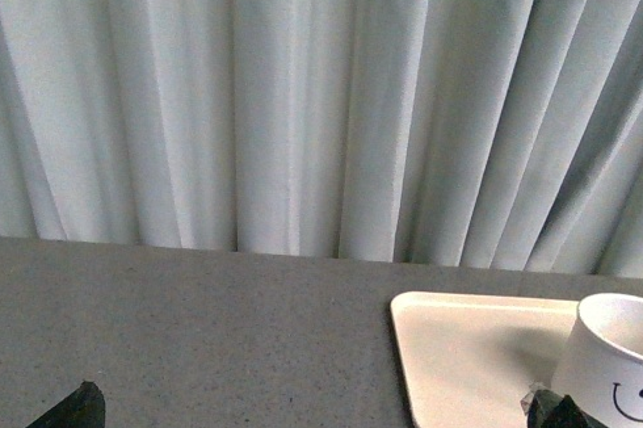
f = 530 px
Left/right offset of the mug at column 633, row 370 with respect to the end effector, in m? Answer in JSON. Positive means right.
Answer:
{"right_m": 0.245}
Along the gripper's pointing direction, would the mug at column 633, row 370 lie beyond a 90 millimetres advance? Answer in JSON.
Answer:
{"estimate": true}
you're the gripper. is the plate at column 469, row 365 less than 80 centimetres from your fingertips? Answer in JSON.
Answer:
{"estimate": true}
